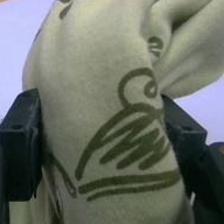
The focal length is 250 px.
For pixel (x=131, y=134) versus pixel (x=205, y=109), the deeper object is pixel (x=205, y=109).
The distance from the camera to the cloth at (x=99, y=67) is 2.9 inches.
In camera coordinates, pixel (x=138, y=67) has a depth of 2.9 inches.
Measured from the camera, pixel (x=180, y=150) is 3.3 inches away.
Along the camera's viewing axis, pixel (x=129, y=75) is 2.9 inches out.
